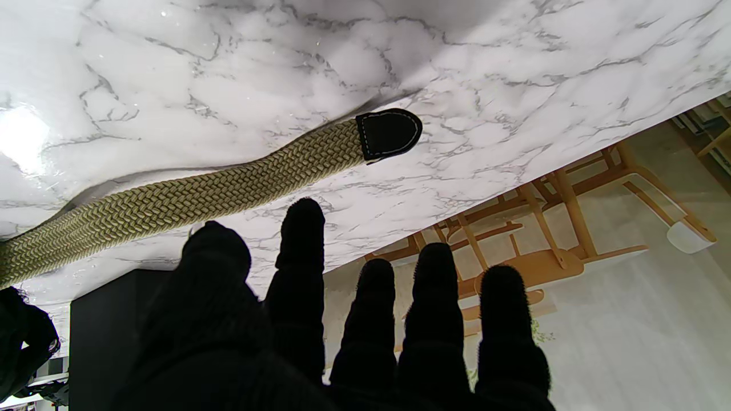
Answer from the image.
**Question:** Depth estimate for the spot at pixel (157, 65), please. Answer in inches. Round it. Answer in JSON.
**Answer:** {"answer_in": 5}

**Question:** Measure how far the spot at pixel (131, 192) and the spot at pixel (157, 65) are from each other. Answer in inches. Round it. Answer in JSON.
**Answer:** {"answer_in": 4}

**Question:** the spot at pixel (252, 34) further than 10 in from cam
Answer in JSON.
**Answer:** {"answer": false}

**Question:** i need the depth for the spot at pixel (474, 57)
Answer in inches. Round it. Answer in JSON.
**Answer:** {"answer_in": 7}

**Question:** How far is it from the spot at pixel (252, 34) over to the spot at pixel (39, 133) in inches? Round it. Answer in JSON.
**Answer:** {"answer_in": 5}

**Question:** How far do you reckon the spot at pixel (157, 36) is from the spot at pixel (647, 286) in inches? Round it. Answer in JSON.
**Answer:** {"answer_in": 26}

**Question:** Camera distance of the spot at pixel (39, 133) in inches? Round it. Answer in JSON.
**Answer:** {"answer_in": 6}

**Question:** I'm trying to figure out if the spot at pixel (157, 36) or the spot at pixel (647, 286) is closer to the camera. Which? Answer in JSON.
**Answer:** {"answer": "spot at pixel (157, 36)"}

